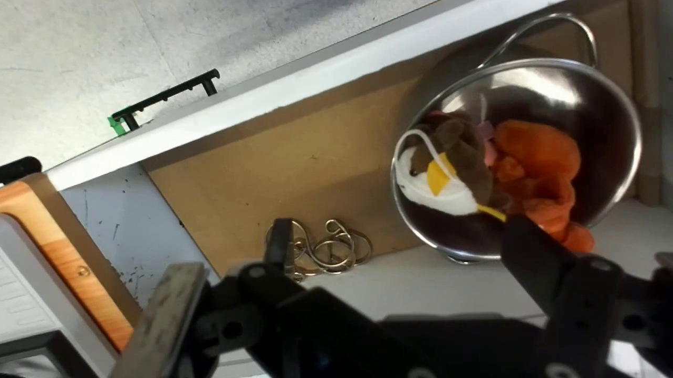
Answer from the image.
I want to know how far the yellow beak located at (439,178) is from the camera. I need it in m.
0.183 m
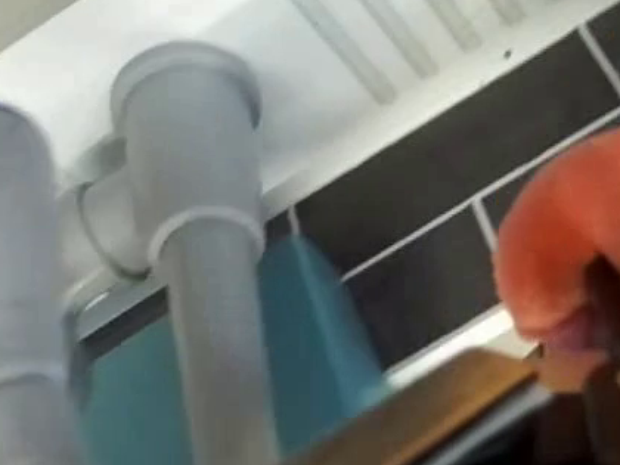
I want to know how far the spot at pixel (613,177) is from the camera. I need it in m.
0.147 m
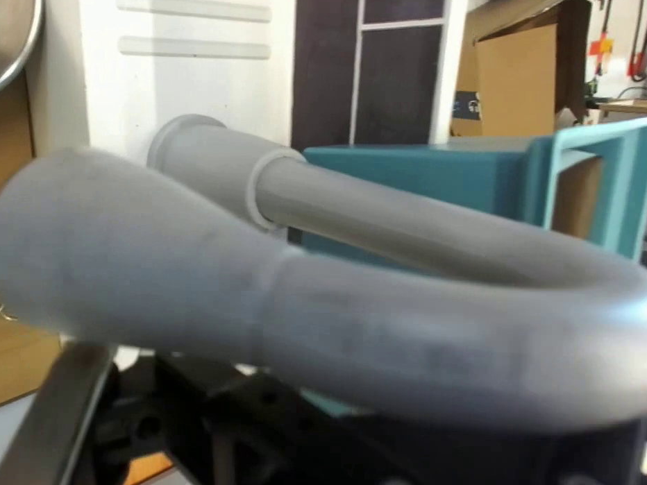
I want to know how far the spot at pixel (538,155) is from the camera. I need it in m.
0.159 m
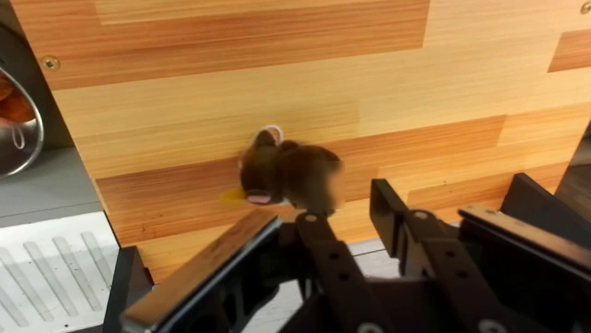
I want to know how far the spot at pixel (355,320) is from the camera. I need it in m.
0.071 m
